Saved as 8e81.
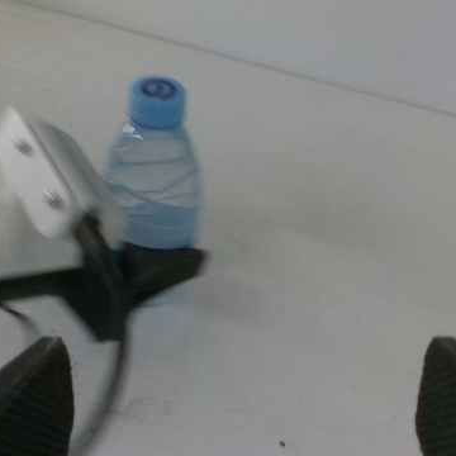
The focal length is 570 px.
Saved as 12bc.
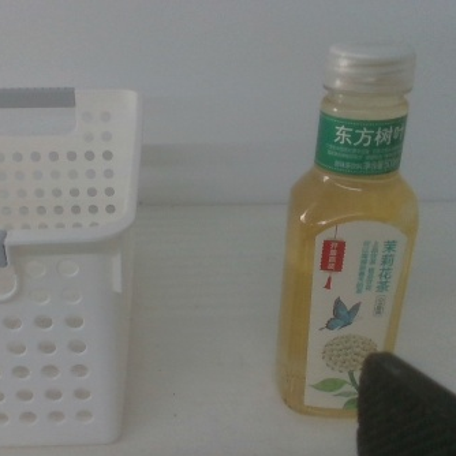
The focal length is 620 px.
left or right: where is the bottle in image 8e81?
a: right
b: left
b

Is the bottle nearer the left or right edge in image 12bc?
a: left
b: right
b

